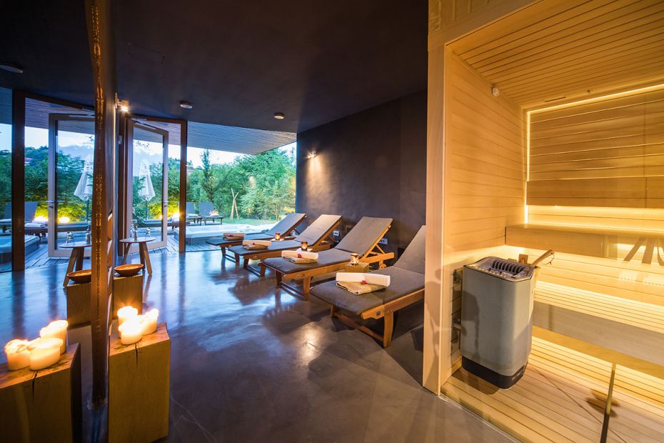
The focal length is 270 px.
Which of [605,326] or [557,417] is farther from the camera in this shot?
[605,326]

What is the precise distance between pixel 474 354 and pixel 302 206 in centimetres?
571

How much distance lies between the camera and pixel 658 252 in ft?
6.45

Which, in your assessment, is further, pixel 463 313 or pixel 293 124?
pixel 293 124

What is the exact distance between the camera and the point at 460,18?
1666 millimetres

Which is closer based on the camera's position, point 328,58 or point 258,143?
point 328,58

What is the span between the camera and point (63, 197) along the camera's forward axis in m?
5.24

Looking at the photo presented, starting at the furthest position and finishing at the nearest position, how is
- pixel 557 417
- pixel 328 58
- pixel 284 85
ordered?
pixel 284 85
pixel 328 58
pixel 557 417

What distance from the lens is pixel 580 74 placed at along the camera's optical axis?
2172 millimetres

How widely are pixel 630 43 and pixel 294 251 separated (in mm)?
3643

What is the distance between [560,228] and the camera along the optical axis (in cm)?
250

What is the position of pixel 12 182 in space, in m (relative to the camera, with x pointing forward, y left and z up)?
(4.41, 5.29, 0.64)

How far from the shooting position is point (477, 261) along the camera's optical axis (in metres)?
2.22

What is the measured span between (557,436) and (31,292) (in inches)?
218

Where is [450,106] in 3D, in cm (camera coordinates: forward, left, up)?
(183, -82, 79)

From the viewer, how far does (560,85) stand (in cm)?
236

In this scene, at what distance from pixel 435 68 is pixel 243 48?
2438mm

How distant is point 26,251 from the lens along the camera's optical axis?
569 centimetres

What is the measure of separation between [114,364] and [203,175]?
15.3 metres

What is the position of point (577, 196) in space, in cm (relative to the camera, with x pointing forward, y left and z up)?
(261, -240, 25)

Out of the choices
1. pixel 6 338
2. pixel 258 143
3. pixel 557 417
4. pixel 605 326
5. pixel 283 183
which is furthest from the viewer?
pixel 283 183

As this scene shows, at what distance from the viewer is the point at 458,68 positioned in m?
1.94

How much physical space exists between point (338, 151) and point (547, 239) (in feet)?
14.4
